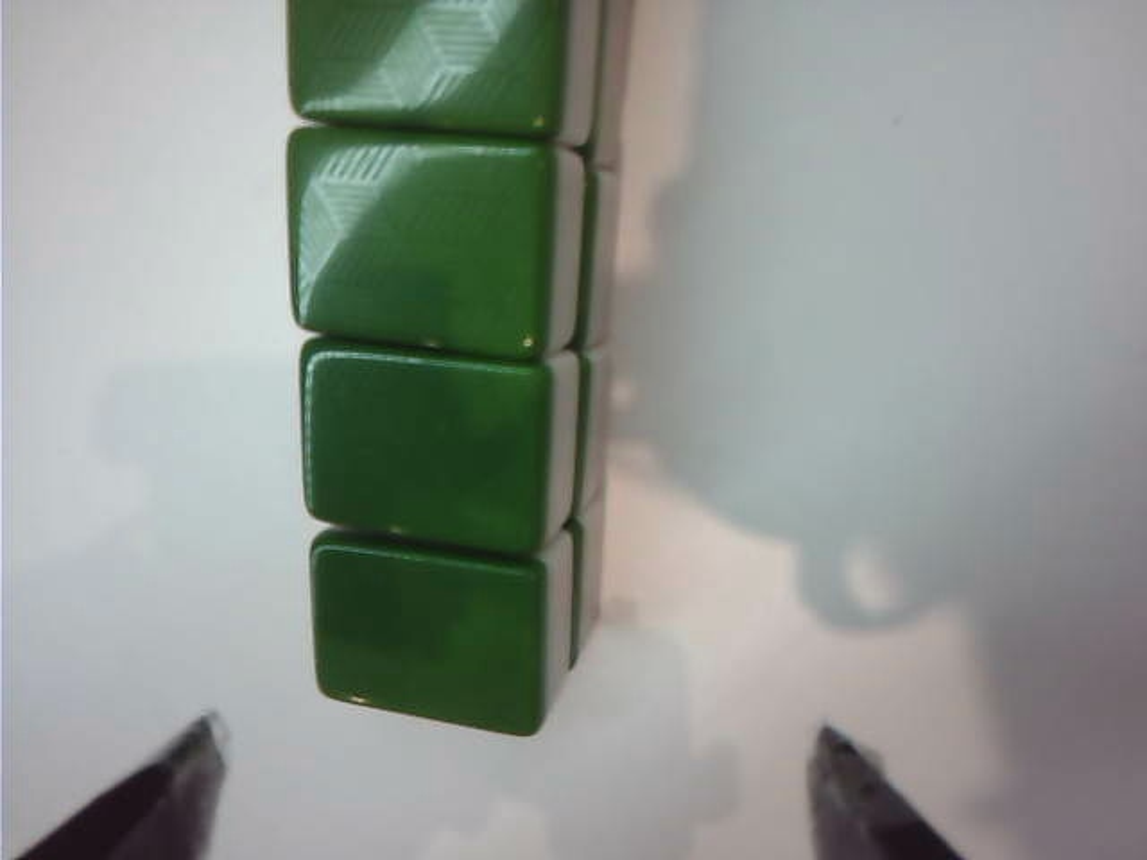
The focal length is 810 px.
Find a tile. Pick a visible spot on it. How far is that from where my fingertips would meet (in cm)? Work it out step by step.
Where the fingertips would meet: at (509, 758), depth ≈ 9.5 cm
Tile: at (436, 242), depth ≈ 12.5 cm
Forward = object depth - fingertip depth = 12.5 - 9.5 = 3.0 cm
Right of the fingertips ≈ -1.4 cm
Down from the fingertips ≈ -6.7 cm
Straight-line distance = √(forward² + right² + down²) = √(3.0² + (-1.4)² + (-6.7)²) = 7.5 cm
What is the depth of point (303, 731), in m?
0.214
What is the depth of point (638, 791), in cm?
19.1
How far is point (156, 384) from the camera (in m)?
0.202
